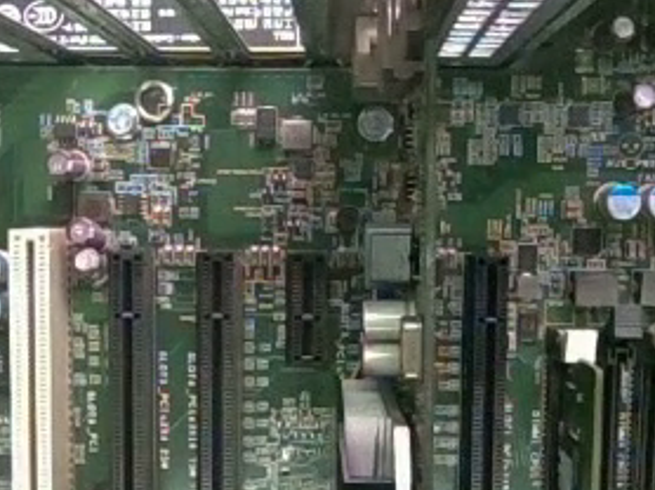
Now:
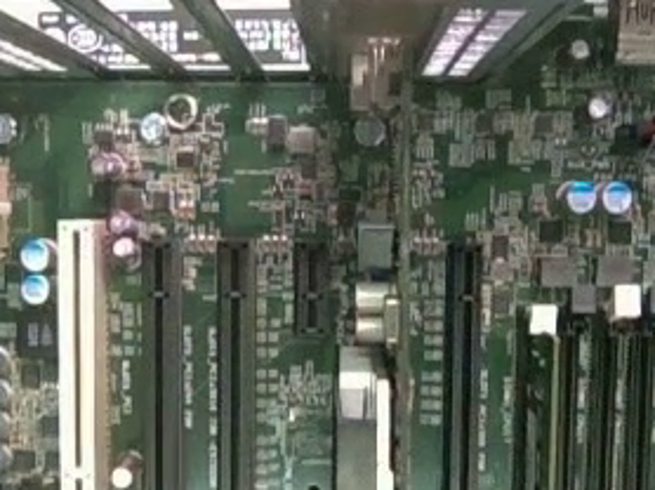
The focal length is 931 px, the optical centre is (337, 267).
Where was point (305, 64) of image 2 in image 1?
[299, 46]
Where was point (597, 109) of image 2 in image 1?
[643, 98]
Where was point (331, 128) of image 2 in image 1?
[329, 121]
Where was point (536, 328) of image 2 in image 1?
[571, 356]
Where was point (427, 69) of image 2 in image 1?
[445, 48]
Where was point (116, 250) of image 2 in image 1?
[78, 263]
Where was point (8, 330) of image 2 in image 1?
out of view
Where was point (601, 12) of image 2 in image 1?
out of view
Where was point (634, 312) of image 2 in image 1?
out of view
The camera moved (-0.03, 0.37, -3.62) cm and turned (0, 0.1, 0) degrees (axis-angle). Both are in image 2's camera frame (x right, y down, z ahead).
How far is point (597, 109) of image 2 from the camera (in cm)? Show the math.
In image 1: (643, 98)
Lens distortion: small
Without the rotation = (643, 98) rotated by (0, -0.1, 0) degrees = (641, 98)
Shift in x = 641 - 597 = 44 px
Pixels from centre = 641 - 337 = 304 px
Depth = (focal length · move right - pixels from centre · move ahead) / shift = (931 · (-0.03) - 304 · (-3.62)) / 44 = (-27.93 - (-1100.48)) / 44 = 1072.55 / 44 = 24.4 cm
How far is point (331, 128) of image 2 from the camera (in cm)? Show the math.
In image 1: (329, 121)
Lens distortion: small
Without the rotation = (329, 121) rotated by (0, -0.1, 0) degrees = (327, 121)
Shift in y = 121 - 128 = -7 px, too small to triangulate
Estimated depth ≈ 25.2 cm
